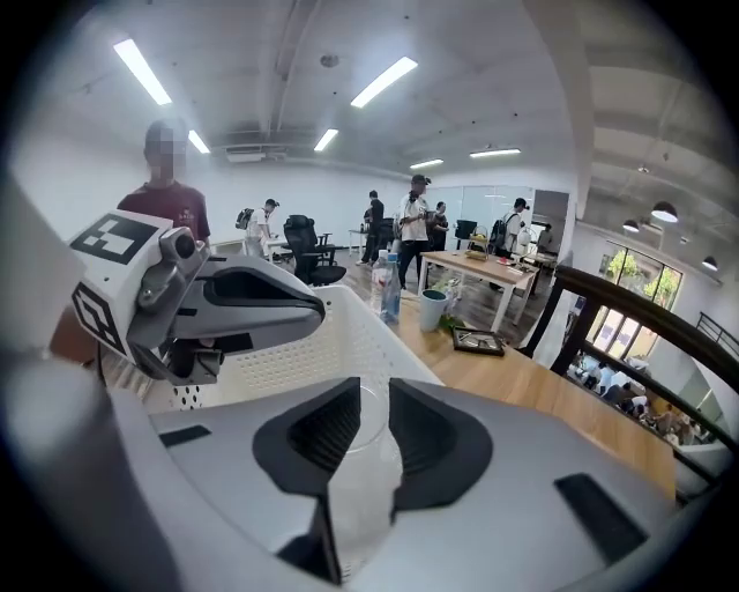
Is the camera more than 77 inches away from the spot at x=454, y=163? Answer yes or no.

yes

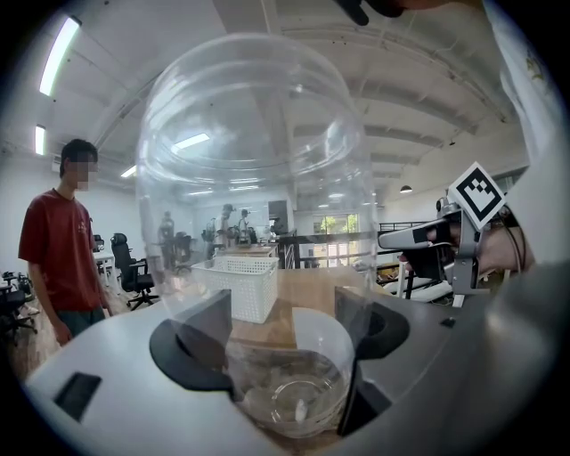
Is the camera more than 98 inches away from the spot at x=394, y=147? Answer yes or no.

yes

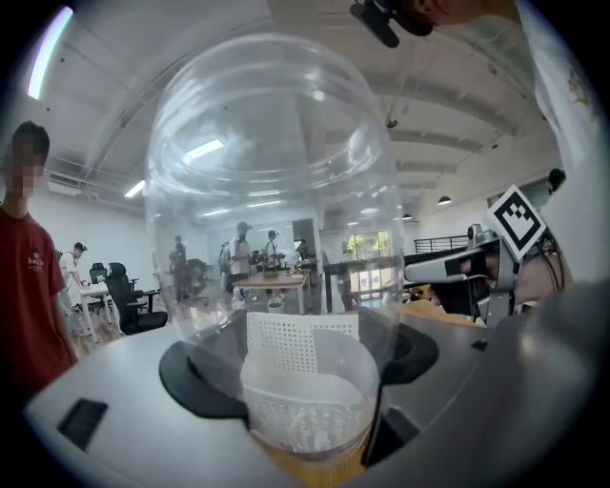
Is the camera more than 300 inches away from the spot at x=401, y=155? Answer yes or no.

no

